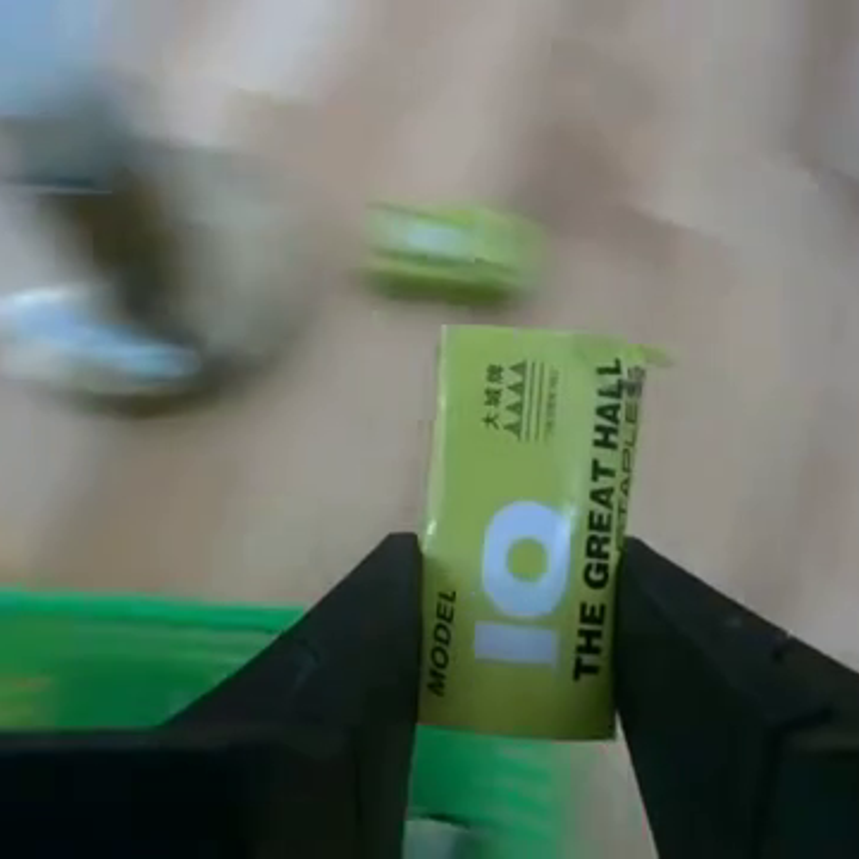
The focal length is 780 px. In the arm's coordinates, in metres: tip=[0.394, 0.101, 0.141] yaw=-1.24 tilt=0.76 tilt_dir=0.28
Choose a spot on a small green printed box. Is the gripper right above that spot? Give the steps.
Small green printed box: pixel (538, 538)
Spot straight below the gripper: (514, 571)
Offset right in the picture ≈ 0.001 m
Offset up in the picture ≈ 0.000 m
Picture right, in the arm's axes = (cos(yaw), sin(yaw)) = (cos(-1.24), sin(-1.24)) = (0.325, -0.946)
Picture up, in the arm's axes = (-sin(yaw), cos(yaw)) = (0.946, 0.325)
Move = offset right × picture right + offset up × picture up = 0.001 × (0.325, -0.946) + 0.000 × (0.946, 0.325) = (0.000, -0.001) m
Goal = tip + move = (0.394, 0.101) + (0.000, -0.001) = (0.394, 0.100) m
Distance to move = √(0.000² + (-0.001)²) = 0.001 m
Lined up (within 0.02 m)? 0.001 < 0.02, so yes
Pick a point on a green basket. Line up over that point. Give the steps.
Green basket: pixel (82, 681)
Spot straight below the gripper: (514, 571)
Offset right in the picture ≈ -0.103 m
Offset up in the picture ≈ -0.004 m
Picture right, in the arm's axes = (cos(yaw), sin(yaw)) = (cos(-1.24), sin(-1.24)) = (0.325, -0.946)
Picture up, in the arm's axes = (-sin(yaw), cos(yaw)) = (0.946, 0.325)
Move = offset right × picture right + offset up × picture up = -0.103 × (0.325, -0.946) + (-0.004) × (0.946, 0.325) = (-0.037, 0.096) m
Goal = tip + move = (0.394, 0.101) + (-0.037, 0.096) = (0.357, 0.197) m
Distance to move = √((-0.037)² + 0.096²) = 0.103 m
Lined up already (within 0.02 m)? 0.103 ≥ 0.02, so no
